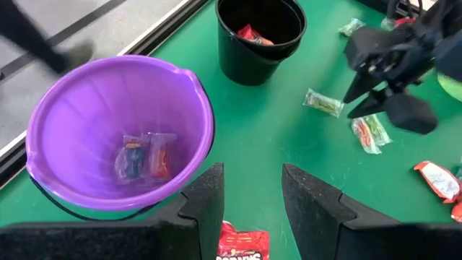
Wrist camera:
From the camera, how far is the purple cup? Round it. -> around 29 cm
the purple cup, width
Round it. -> around 17 cm
